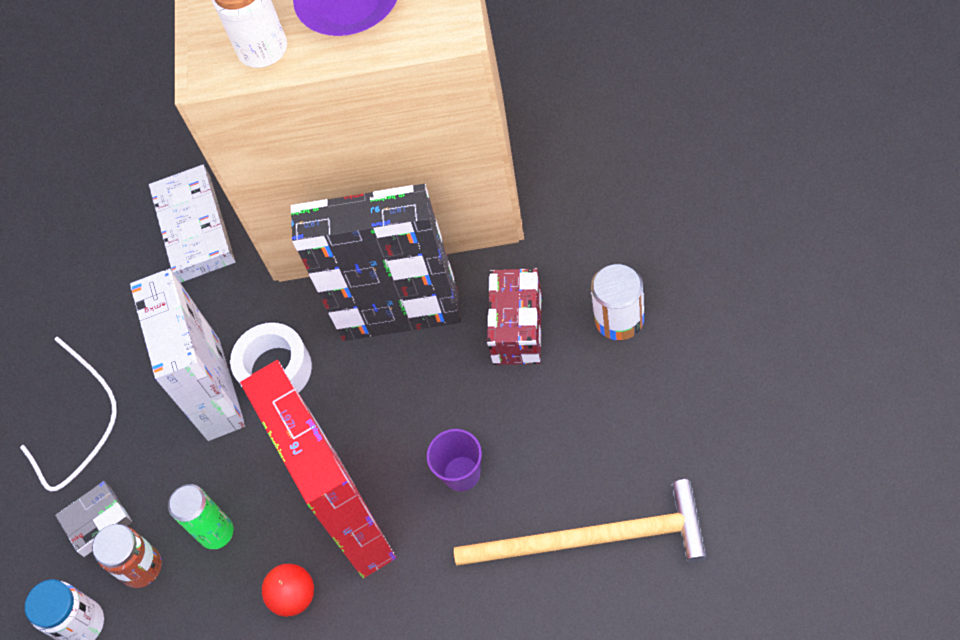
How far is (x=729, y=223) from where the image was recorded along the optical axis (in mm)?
1983

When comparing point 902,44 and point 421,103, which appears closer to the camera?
point 421,103

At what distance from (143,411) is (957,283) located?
4.055 ft

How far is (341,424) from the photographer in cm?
191.2

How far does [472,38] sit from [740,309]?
0.600 meters

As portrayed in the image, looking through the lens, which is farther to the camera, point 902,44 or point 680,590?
point 902,44

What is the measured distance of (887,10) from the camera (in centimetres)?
213.0

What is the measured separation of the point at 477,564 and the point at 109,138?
1.012 metres

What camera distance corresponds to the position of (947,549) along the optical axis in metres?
1.711

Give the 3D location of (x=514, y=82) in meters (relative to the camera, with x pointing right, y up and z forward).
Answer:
(0.058, 0.400, 2.162)

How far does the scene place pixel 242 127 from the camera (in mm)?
1687

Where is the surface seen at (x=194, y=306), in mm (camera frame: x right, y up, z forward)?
(-421, 20, 1892)

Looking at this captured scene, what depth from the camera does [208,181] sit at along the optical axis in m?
2.108

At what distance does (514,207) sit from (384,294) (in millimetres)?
243

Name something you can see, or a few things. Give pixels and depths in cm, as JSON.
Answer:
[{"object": "jar", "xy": [126, 555], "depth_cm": 174.3}, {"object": "cup", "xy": [455, 459], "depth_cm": 185.8}]

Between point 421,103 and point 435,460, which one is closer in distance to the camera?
point 421,103

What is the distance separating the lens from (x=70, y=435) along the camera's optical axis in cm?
196.4

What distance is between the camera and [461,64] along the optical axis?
5.329 ft
